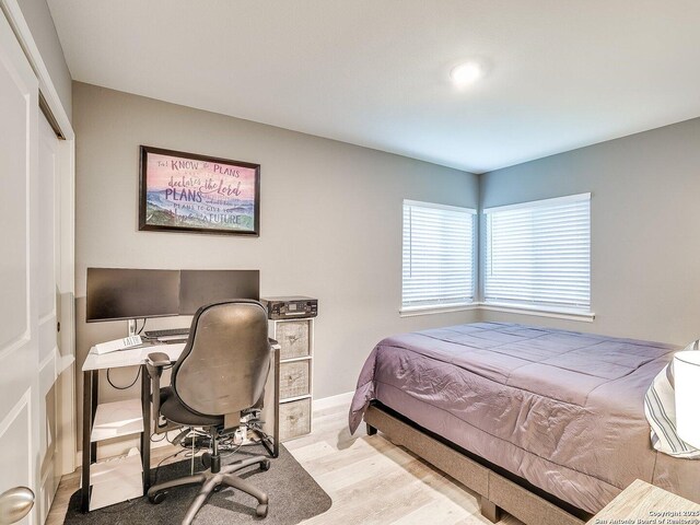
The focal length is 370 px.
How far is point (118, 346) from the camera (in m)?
2.236
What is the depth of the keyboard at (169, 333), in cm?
250.4
